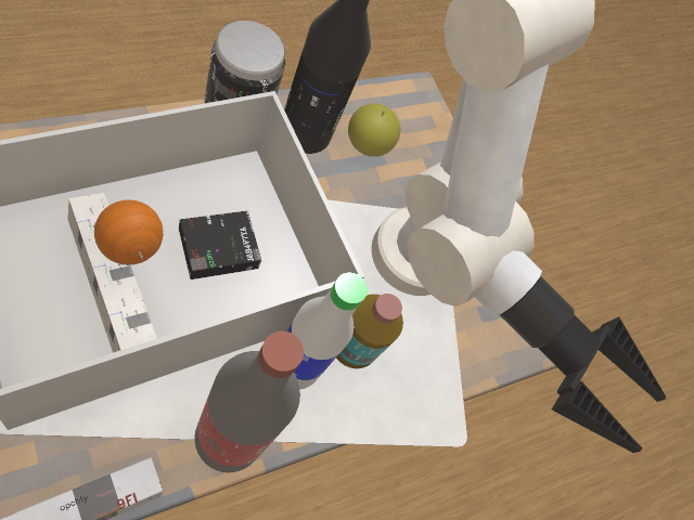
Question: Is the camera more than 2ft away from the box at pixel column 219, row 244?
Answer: Yep.

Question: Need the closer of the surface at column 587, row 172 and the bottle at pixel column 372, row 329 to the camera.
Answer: Should be the bottle at pixel column 372, row 329.

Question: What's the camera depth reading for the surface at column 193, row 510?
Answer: Around 5ft.

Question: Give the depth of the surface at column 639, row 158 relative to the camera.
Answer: Roughly 8ft.

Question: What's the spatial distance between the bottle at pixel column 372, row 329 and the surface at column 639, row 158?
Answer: The distance is about 7ft.

